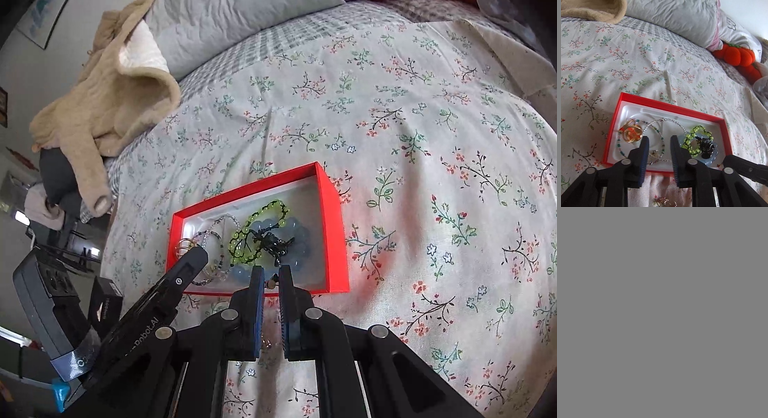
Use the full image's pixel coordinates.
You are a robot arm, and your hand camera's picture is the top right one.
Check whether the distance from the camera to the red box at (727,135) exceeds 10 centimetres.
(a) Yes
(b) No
(a) Yes

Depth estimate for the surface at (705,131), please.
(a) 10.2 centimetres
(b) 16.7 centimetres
(b) 16.7 centimetres

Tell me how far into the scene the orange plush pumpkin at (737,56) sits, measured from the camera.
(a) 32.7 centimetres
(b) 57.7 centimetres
(b) 57.7 centimetres

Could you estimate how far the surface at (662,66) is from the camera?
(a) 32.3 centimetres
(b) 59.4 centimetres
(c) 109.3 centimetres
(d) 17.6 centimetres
(a) 32.3 centimetres

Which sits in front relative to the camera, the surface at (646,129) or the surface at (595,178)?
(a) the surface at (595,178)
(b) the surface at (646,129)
(a) the surface at (595,178)

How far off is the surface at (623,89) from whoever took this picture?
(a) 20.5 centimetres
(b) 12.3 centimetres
(a) 20.5 centimetres

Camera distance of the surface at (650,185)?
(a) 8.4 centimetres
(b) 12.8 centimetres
(b) 12.8 centimetres

